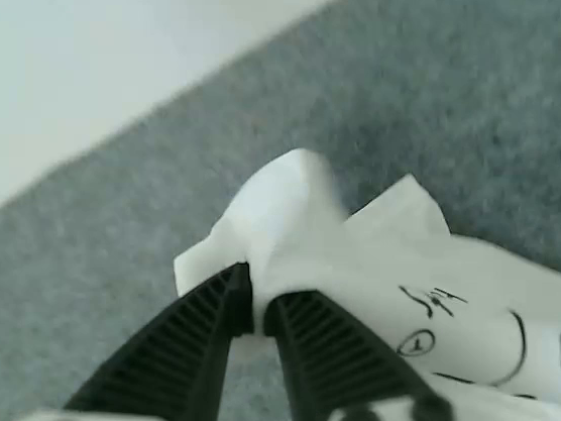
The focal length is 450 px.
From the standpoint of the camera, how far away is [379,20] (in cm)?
37.7

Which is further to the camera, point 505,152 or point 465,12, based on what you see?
point 465,12

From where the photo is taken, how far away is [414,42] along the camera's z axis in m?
0.362

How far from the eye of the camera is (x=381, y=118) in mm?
348

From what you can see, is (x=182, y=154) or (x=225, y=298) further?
(x=182, y=154)

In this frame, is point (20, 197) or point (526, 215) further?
point (20, 197)

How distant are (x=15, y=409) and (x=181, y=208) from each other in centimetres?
19.5

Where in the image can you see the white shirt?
(384, 249)

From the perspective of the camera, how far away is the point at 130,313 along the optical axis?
13.76 inches

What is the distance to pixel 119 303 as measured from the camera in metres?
0.354

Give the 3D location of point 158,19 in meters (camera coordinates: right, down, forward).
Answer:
(-0.091, -0.143, 0.339)

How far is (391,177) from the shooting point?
13.03 inches

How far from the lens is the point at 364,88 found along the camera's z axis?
360 mm

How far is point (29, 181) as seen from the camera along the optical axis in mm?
413

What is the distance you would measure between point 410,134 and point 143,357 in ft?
0.941

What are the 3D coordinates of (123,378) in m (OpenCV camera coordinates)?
(-0.030, 0.032, 0.088)

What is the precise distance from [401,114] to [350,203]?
3.14 inches

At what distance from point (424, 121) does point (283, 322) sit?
0.875ft
